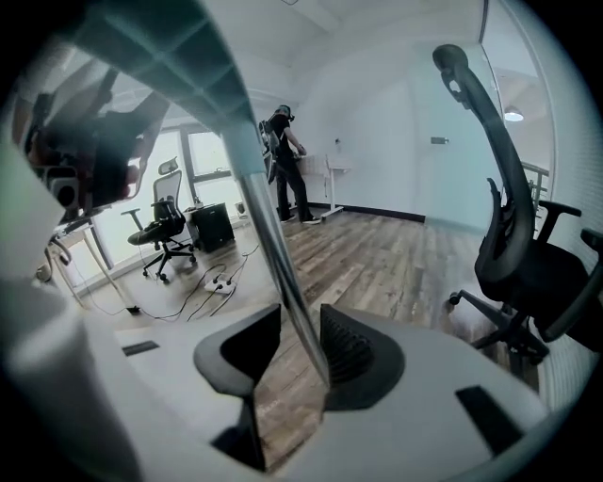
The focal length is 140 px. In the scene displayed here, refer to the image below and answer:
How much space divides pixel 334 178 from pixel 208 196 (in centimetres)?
216.5

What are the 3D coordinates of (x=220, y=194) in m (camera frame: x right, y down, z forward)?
(-1.406, -0.736, 2.239)

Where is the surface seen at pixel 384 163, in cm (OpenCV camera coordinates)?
(113.7, -99.1, 163.1)

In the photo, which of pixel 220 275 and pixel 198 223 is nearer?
pixel 220 275

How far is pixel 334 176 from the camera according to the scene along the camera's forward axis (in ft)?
7.412

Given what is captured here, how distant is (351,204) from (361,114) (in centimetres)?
139.1

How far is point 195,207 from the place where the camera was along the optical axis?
1.416m

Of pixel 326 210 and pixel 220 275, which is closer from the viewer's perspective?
pixel 220 275

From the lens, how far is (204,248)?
1481 mm

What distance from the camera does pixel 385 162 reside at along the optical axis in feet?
5.296

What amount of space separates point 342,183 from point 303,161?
75.9 cm

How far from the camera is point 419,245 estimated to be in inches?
43.55

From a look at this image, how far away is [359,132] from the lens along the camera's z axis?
1666 mm

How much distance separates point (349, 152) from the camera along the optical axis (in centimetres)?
191.2

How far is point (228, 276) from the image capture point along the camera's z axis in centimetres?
106.1

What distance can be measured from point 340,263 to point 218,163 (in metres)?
2.483

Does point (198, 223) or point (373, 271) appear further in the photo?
point (198, 223)
